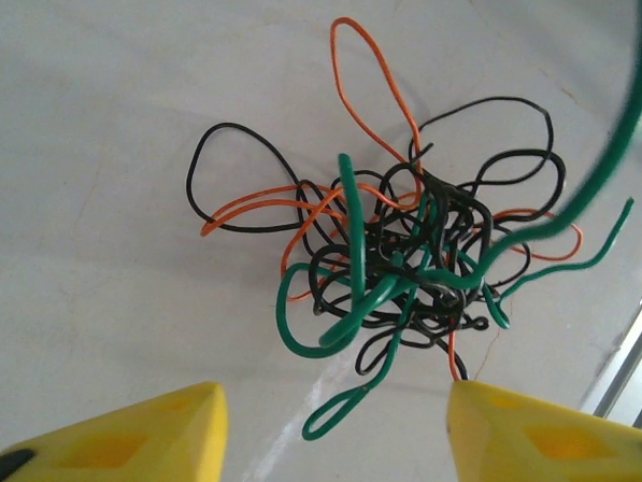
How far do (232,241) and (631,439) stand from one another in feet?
0.47

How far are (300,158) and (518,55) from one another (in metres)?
0.13

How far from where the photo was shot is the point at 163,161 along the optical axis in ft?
0.55

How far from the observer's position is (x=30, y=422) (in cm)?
15.2

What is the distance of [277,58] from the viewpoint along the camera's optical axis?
0.18m

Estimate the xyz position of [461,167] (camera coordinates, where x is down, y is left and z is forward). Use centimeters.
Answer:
(-3.6, -7.0, 20.7)

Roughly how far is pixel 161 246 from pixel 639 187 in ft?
0.86

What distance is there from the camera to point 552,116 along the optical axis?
224 millimetres

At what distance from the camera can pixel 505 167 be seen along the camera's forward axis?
21.5cm

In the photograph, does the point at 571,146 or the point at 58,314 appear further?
the point at 571,146

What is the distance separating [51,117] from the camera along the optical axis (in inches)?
6.15

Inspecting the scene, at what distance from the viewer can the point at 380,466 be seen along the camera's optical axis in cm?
19.2

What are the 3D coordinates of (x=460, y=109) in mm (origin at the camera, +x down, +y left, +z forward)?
(-65, -69, 208)

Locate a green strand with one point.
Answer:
(621, 128)

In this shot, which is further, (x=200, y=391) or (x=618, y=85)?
(x=618, y=85)

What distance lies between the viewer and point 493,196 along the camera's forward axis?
212 mm

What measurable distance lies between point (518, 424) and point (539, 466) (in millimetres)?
12

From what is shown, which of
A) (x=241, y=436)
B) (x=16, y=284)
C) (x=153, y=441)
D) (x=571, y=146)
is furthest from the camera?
(x=571, y=146)
